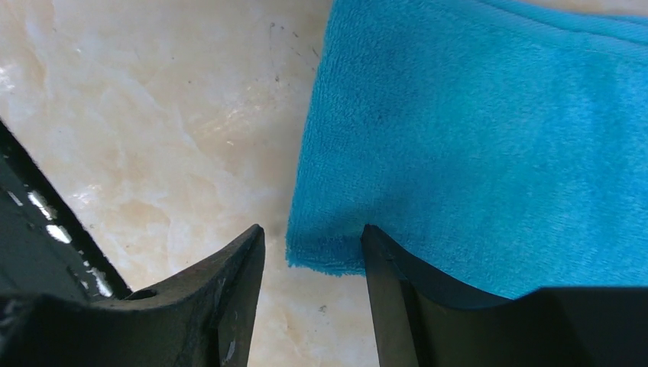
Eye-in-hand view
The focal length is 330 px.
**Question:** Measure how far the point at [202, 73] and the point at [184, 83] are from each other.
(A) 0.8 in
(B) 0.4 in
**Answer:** B

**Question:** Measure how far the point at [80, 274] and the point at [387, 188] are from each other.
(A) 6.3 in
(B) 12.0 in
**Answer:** A

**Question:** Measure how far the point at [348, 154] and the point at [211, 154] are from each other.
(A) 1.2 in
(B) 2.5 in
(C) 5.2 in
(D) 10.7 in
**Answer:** B

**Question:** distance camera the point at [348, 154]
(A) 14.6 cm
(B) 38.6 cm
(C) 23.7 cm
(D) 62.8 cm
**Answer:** A

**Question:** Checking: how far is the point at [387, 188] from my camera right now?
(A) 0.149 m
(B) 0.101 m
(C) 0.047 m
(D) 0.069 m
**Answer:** A

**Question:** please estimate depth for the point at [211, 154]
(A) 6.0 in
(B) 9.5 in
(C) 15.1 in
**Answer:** A

